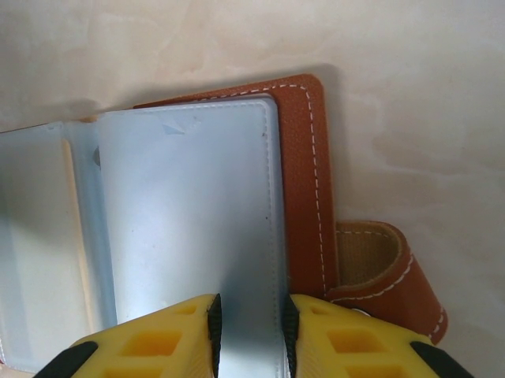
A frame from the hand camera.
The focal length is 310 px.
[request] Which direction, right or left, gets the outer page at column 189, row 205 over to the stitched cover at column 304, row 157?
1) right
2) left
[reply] 1)
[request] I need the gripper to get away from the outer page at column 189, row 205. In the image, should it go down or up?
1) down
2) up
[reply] 1)
